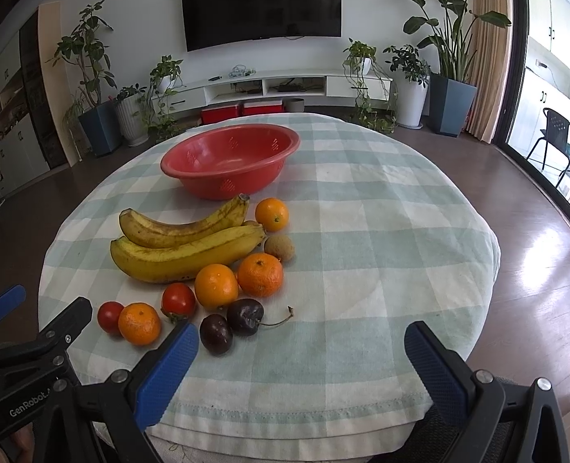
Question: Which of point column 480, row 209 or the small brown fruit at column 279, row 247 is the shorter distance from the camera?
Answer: The small brown fruit at column 279, row 247 is closest.

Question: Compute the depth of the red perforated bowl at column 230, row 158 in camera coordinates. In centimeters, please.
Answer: The depth is 40.7 centimeters.

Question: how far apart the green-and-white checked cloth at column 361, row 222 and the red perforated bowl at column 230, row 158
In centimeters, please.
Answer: Best guess: 24.9 centimeters.

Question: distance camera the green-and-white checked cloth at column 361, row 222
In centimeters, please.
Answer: It's 27.6 centimeters away.

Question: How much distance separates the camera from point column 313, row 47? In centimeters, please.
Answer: 176.0 centimeters from the camera.

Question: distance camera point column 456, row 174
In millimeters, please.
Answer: 1313 millimeters, roughly.

